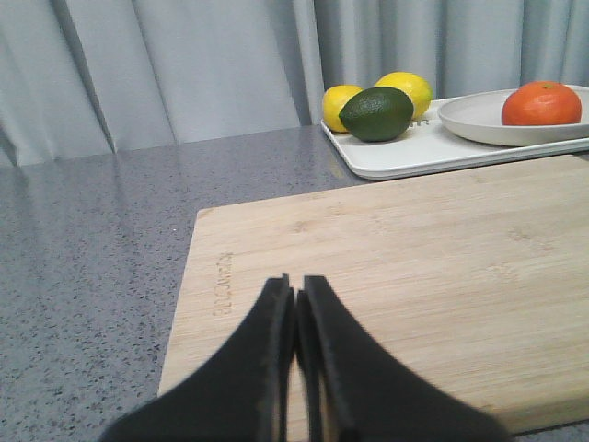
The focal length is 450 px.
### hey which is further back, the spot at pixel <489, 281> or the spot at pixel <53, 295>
the spot at pixel <53, 295>

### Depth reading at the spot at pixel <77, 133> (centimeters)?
63.7 centimetres

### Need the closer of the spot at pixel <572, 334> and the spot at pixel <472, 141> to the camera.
the spot at pixel <572, 334>

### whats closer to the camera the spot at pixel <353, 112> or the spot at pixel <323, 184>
the spot at pixel <323, 184>

